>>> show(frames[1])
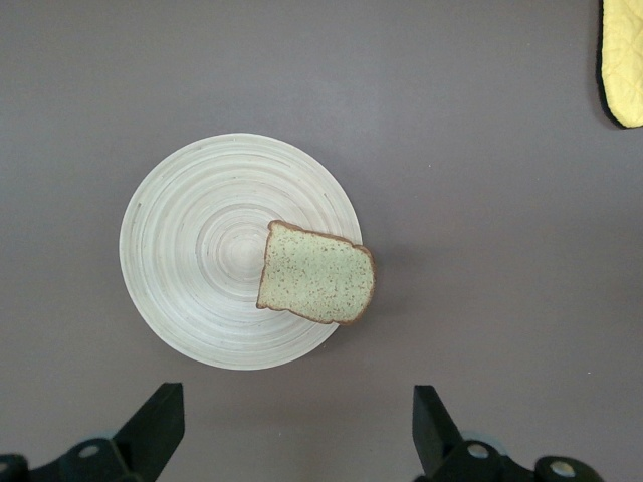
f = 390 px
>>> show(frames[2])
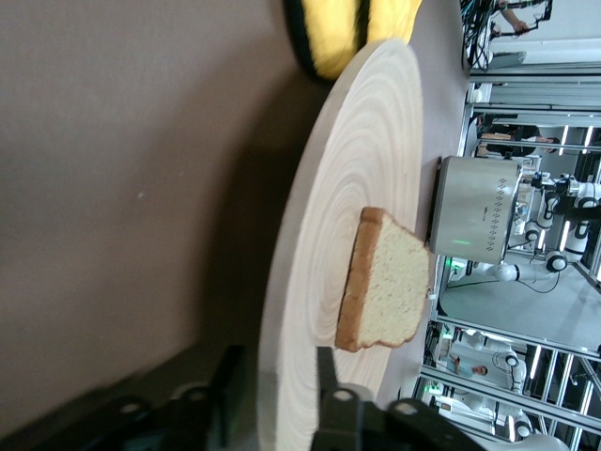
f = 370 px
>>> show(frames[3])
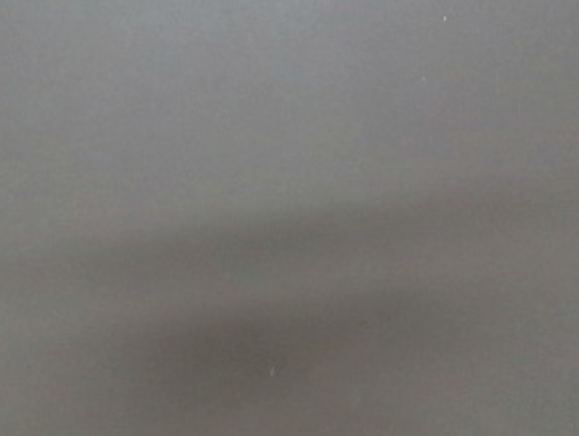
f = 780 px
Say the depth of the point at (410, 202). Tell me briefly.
560 millimeters, roughly.
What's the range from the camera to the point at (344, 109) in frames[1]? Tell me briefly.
491 millimeters.
